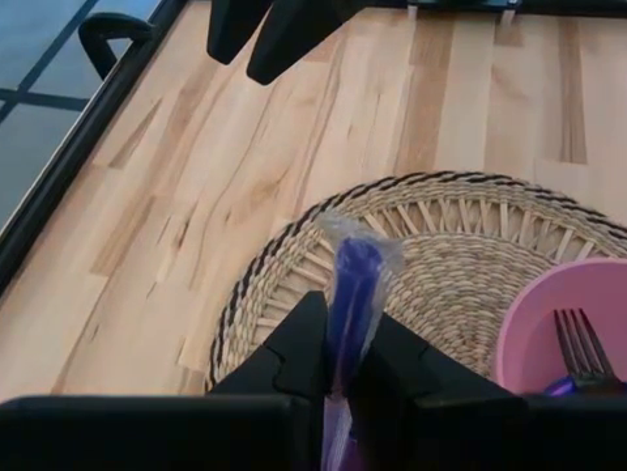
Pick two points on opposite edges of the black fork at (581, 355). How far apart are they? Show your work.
Real size ≈ 2.7 cm
Edge pixels: (566, 365), (601, 345)
Apparent size = √((601 - 566)² + (365 - 345)²) = 40 px
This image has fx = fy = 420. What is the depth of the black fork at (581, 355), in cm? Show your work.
Depth = focal length · real size / apparent size = 420 · 2.7 / 40 = 28.4 cm
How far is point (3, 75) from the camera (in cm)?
209.4
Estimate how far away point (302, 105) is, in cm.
46.8
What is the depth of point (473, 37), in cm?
48.9
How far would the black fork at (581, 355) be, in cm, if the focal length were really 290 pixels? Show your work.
Depth = focal length · real size / apparent size = 290 · 2.7 / 40 = 19.6 cm
